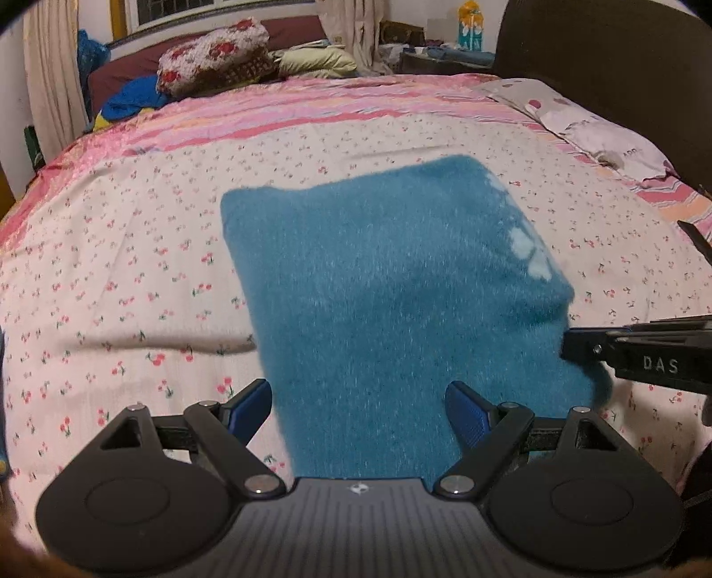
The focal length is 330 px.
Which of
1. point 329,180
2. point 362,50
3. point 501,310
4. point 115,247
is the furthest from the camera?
point 362,50

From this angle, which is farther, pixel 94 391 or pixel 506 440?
pixel 94 391

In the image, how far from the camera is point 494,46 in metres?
1.263

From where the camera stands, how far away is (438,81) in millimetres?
1020

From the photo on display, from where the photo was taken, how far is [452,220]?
0.221 meters

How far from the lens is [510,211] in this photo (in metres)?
0.220

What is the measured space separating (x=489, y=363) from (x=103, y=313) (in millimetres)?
310

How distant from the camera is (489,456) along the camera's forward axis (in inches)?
2.75

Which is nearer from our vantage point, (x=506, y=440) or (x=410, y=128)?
(x=506, y=440)

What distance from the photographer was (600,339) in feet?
0.459

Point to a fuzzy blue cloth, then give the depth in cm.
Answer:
(392, 285), 17.6 cm

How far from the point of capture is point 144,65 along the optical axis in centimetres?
123.4

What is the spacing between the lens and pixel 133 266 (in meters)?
0.287

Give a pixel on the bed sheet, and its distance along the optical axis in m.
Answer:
(134, 276), 0.276 m

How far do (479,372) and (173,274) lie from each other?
27.1 cm

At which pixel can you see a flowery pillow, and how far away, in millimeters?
(214,56), 1106 millimeters

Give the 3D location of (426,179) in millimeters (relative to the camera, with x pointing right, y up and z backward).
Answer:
(58, 109, -260)

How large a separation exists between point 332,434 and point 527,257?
6.43 inches

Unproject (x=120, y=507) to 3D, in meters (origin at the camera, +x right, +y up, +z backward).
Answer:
(-0.045, -0.038, -0.042)

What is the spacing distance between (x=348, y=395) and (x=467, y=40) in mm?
2064
